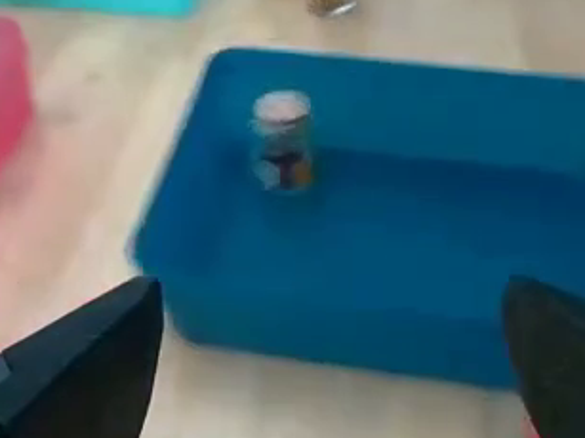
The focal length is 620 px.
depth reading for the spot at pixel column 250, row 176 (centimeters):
41.2
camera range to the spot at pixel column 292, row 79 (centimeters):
39.9
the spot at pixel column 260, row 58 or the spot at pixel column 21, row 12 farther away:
spot at pixel column 21, row 12
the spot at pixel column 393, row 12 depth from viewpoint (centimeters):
55.6
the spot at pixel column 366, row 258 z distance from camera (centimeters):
36.8
